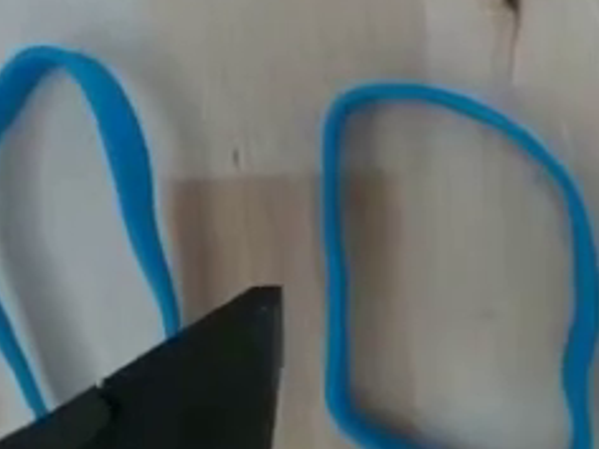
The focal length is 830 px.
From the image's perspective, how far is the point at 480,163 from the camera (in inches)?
4.72

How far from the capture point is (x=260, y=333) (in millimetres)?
93

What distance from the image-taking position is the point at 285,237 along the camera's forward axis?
0.130 m

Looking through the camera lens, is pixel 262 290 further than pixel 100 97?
No

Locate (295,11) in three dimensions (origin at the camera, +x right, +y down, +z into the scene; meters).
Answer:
(0.000, -0.032, 0.122)

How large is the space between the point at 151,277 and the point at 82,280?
0.014 meters

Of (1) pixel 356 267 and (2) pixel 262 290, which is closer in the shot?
(2) pixel 262 290

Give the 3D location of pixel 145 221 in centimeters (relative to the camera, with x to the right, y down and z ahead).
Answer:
(-2.3, -0.1, 13.1)

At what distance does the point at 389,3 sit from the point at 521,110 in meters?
0.025

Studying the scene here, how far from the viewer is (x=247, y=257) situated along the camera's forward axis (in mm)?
132

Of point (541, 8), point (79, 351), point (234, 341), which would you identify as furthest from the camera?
point (79, 351)

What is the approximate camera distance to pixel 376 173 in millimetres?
124

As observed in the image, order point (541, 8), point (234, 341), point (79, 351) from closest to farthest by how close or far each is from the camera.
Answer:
1. point (234, 341)
2. point (541, 8)
3. point (79, 351)

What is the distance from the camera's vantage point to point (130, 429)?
6.8 cm

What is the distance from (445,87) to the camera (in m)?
0.119

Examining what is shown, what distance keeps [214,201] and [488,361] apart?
0.049 meters

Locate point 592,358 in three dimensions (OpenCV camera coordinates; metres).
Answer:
(0.045, 0.020, 0.122)

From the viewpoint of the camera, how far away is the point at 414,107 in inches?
4.74

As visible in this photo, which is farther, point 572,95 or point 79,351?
point 79,351

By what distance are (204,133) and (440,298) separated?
44 mm

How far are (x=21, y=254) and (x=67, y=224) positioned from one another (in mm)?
10

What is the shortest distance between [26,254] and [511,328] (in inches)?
3.13

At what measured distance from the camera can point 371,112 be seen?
0.122 meters
